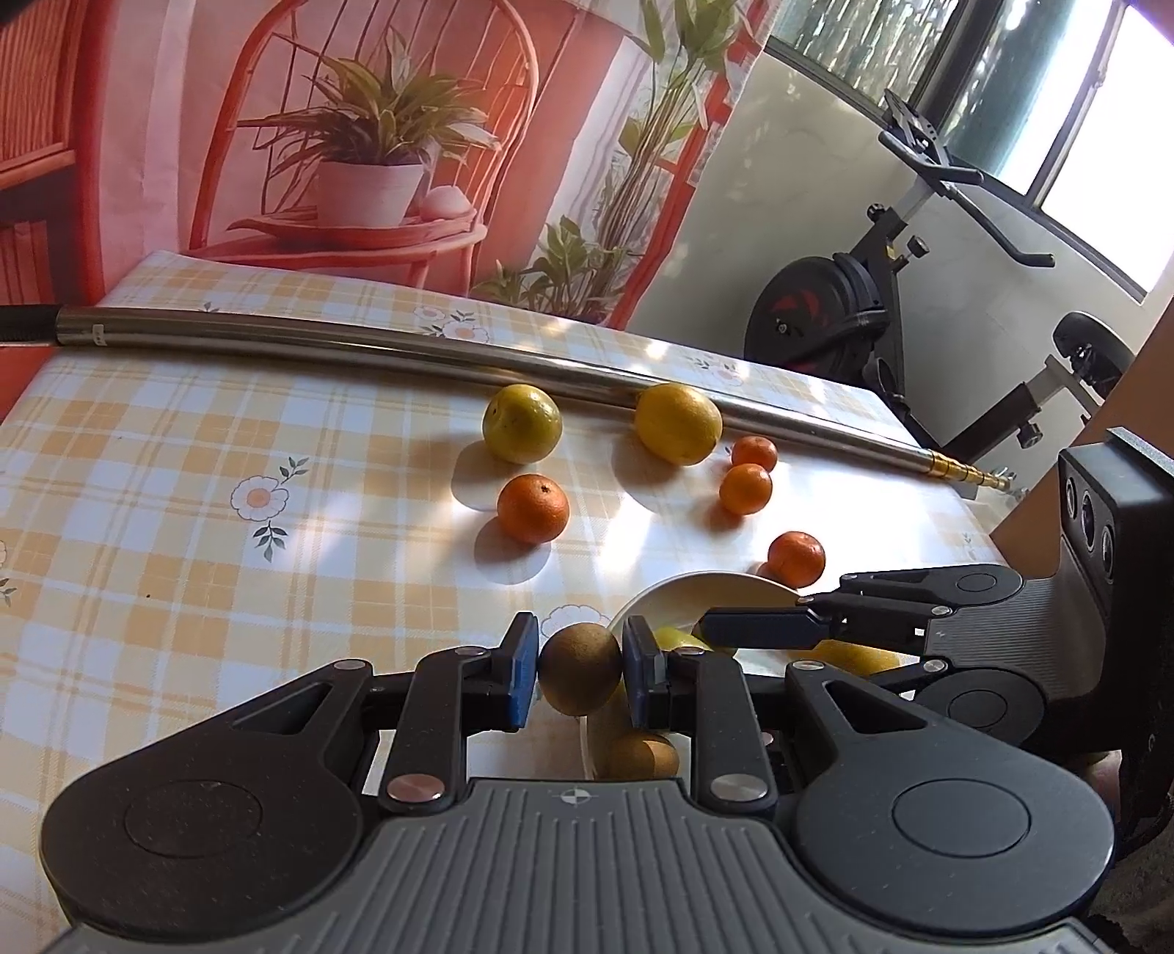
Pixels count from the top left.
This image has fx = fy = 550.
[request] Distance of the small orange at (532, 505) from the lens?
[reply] Estimated at 27.6 centimetres.
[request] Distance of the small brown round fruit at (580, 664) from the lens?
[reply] Estimated at 13.5 centimetres.
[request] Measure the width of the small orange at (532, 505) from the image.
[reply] Maybe 3.7 centimetres.
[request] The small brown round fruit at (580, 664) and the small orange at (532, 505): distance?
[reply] The distance is about 14.8 centimetres.
